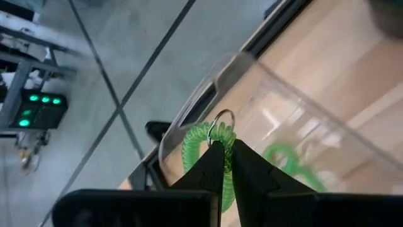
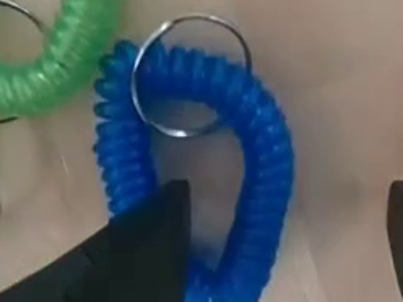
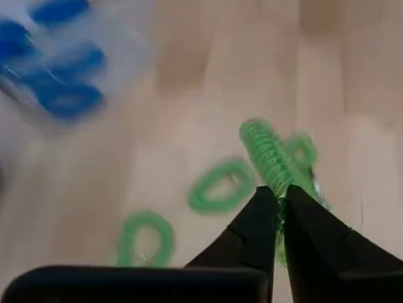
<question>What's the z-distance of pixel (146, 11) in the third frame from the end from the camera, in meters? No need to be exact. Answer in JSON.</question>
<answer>{"answer_m": 2.0}</answer>
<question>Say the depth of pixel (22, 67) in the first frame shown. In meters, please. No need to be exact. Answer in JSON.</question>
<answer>{"answer_m": 2.5}</answer>
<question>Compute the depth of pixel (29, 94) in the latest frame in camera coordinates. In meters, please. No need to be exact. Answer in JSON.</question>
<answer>{"answer_m": 0.3}</answer>
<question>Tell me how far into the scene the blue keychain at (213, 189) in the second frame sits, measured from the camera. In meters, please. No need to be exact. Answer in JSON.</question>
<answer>{"answer_m": 0.1}</answer>
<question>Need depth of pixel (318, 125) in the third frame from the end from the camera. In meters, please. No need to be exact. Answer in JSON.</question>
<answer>{"answer_m": 0.3}</answer>
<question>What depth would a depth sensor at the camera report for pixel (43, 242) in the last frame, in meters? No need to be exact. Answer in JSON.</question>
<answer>{"answer_m": 0.3}</answer>
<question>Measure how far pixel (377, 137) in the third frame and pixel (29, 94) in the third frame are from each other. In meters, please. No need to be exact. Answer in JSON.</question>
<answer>{"answer_m": 0.3}</answer>
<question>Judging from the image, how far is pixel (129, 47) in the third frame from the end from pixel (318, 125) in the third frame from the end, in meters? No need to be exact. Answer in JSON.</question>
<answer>{"answer_m": 2.2}</answer>
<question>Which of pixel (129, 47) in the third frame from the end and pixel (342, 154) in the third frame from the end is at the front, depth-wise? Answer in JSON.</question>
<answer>{"answer": "pixel (342, 154) in the third frame from the end"}</answer>
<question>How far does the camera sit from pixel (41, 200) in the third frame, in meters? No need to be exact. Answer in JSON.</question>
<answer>{"answer_m": 0.3}</answer>
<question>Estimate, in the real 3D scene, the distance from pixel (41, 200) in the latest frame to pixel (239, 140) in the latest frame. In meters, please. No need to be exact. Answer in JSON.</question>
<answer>{"answer_m": 0.2}</answer>
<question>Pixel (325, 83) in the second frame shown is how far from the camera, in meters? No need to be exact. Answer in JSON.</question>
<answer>{"answer_m": 0.1}</answer>
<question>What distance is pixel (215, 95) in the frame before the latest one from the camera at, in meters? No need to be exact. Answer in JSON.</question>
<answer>{"answer_m": 0.1}</answer>
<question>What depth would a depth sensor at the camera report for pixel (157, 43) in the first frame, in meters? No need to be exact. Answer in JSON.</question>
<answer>{"answer_m": 1.8}</answer>
